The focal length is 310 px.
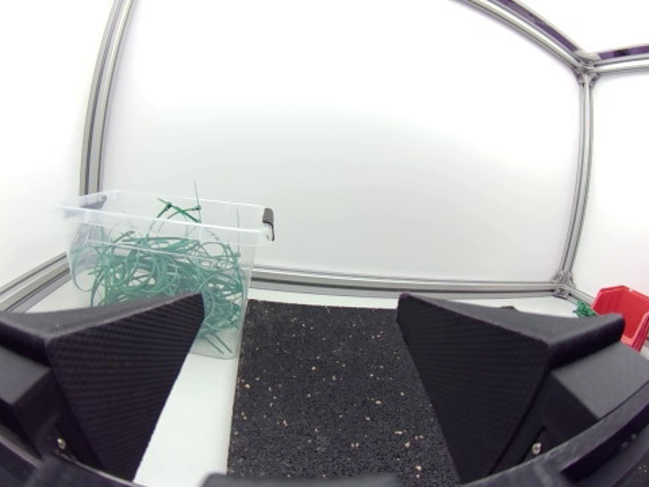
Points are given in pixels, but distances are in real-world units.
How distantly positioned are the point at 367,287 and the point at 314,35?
1.778ft

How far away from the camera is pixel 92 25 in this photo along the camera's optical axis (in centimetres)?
34.7

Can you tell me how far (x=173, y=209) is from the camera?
1.408ft

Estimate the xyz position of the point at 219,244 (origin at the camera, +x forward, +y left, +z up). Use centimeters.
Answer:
(30.0, 10.6, -0.2)

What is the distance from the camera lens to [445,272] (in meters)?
0.726

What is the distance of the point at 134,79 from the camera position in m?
0.483

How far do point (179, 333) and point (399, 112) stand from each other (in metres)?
0.635

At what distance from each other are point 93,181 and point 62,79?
228 millimetres

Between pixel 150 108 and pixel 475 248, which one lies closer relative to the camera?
pixel 150 108

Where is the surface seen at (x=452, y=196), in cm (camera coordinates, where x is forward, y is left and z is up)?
(67.5, -30.3, 10.5)

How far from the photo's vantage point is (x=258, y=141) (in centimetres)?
57.0

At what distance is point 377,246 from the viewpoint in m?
0.673

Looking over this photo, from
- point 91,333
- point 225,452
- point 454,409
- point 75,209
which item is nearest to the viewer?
point 91,333

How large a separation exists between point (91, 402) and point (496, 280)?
905 millimetres

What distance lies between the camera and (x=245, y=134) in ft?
1.841

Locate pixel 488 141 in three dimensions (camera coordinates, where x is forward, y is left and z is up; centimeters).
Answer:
(65.5, -41.4, 24.3)

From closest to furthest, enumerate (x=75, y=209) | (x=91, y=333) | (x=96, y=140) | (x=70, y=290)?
(x=91, y=333) < (x=75, y=209) < (x=70, y=290) < (x=96, y=140)

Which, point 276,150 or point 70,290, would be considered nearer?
point 70,290

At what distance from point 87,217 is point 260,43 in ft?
1.540

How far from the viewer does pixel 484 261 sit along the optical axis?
743 millimetres

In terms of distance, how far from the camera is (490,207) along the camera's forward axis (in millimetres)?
703

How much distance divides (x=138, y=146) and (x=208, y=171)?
0.167m

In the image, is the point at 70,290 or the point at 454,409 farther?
the point at 70,290
